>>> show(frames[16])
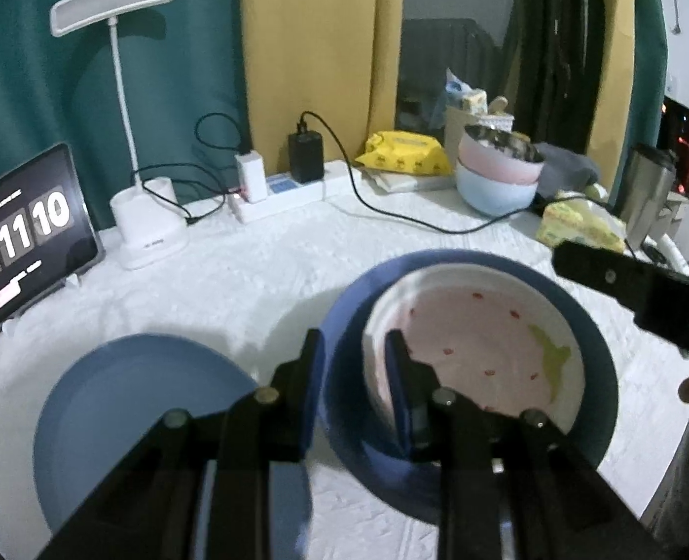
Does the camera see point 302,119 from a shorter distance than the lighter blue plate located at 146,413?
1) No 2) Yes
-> 1
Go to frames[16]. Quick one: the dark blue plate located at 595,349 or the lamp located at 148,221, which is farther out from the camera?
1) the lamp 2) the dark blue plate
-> 1
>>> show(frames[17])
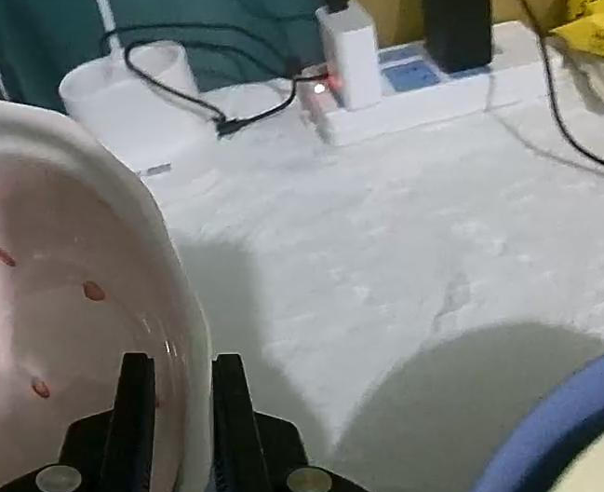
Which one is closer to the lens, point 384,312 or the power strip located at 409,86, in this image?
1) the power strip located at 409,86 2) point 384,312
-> 2
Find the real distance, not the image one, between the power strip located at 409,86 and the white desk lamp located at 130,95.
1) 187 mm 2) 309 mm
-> 1
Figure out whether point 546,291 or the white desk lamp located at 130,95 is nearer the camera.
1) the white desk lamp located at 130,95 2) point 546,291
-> 2
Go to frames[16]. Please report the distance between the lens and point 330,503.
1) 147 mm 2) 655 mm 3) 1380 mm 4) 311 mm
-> 1
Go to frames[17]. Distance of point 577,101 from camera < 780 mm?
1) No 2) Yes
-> 2
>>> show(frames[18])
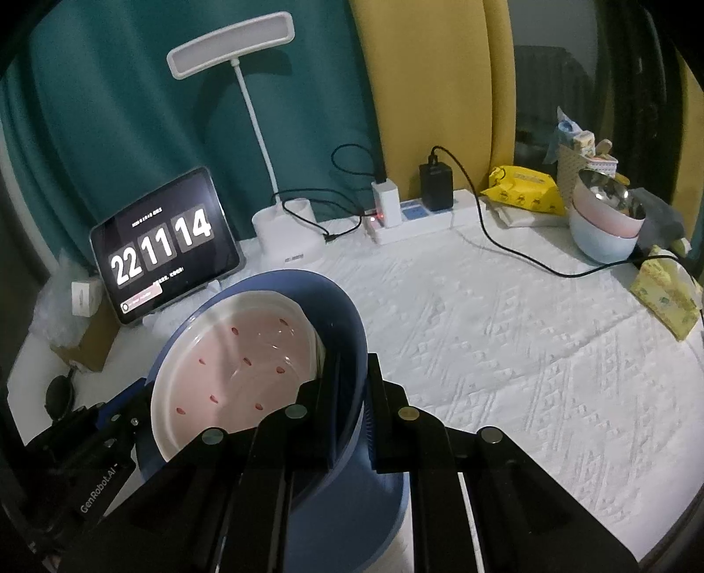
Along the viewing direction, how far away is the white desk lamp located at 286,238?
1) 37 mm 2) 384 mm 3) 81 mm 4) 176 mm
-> 2
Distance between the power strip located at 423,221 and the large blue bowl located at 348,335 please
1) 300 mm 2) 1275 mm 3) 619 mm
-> 1
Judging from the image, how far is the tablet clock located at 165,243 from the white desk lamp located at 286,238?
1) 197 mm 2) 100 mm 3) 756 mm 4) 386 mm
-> 1
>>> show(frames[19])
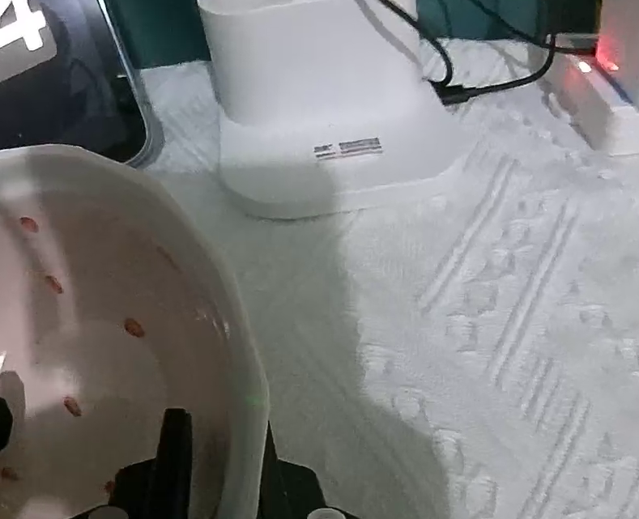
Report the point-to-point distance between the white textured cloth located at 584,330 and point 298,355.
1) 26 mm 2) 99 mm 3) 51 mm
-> 2
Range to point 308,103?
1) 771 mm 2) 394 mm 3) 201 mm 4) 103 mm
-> 3
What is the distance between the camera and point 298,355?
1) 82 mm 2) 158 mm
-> 2
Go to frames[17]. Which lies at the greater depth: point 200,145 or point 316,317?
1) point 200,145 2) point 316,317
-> 1
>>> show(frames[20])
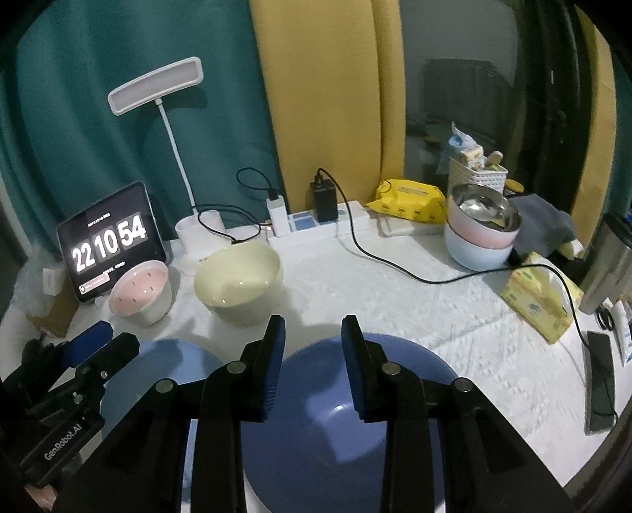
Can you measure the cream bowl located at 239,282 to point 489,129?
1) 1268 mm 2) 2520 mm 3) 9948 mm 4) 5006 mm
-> 1
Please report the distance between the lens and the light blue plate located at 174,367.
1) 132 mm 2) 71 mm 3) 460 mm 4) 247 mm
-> 4
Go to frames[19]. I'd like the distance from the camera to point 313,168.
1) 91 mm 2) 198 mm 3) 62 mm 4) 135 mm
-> 2
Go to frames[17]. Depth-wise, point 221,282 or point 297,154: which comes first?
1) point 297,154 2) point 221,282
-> 2
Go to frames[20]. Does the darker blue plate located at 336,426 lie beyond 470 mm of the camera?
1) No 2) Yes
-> 1
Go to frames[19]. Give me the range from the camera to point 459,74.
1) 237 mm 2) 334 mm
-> 1
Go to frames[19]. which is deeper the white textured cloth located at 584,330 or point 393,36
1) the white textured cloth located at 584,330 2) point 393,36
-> 2
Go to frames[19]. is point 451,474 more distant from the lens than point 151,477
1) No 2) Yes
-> 2
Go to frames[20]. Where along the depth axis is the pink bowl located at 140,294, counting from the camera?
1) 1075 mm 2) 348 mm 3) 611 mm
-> 2
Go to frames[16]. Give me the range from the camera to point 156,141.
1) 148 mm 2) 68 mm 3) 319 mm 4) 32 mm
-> 3
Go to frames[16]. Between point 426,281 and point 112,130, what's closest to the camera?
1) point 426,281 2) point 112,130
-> 1
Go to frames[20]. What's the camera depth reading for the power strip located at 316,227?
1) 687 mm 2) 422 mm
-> 2
